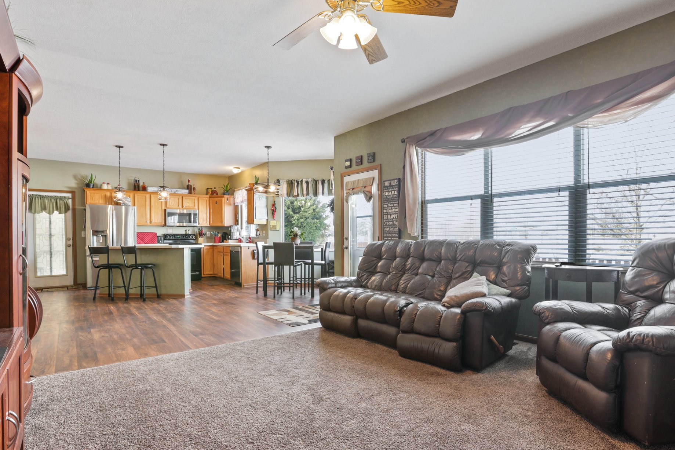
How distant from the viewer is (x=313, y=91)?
4.52 meters

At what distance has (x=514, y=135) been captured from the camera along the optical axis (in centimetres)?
373

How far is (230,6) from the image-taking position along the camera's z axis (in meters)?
2.84

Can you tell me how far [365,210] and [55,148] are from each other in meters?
5.77

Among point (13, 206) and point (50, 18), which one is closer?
point (13, 206)

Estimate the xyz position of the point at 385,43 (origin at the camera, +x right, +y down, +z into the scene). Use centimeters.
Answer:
(41, -157, 341)

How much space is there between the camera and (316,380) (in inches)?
108

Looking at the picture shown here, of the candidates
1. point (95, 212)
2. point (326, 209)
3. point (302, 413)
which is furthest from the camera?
point (326, 209)

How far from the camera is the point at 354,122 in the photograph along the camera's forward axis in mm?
5786

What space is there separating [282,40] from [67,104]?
142 inches

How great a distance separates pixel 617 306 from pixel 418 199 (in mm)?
2582

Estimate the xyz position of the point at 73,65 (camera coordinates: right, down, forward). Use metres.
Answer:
(-2.49, -1.51, 3.79)

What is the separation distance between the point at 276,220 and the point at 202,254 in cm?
205

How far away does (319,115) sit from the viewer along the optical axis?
543 cm

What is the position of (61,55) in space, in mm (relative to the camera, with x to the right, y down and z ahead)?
(-2465, -1512, 3589)

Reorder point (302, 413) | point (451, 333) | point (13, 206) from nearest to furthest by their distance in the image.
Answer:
1. point (13, 206)
2. point (302, 413)
3. point (451, 333)

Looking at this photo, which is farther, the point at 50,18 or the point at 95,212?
the point at 95,212

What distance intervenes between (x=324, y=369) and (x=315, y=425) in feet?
2.88

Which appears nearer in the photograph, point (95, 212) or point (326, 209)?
point (95, 212)

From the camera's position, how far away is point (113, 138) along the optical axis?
6539 millimetres

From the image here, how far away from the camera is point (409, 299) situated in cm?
344

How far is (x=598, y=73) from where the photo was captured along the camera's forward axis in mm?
3278

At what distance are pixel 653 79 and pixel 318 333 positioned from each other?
3.55m
